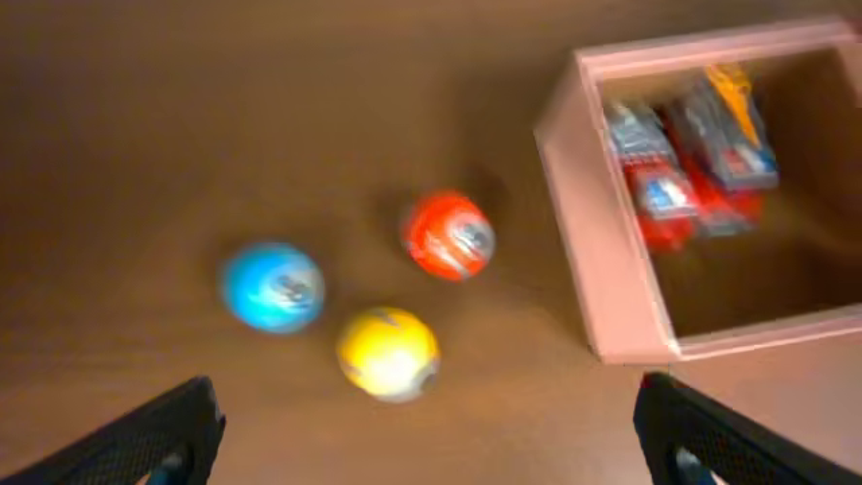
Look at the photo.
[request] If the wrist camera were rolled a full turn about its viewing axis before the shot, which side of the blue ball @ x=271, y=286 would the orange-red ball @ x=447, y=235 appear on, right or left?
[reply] right
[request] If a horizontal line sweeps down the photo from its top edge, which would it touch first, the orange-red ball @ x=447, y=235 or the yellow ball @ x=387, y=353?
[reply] the orange-red ball
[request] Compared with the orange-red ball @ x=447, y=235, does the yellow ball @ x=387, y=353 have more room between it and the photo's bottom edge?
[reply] no
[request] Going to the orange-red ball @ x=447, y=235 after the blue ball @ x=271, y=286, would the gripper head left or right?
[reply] right
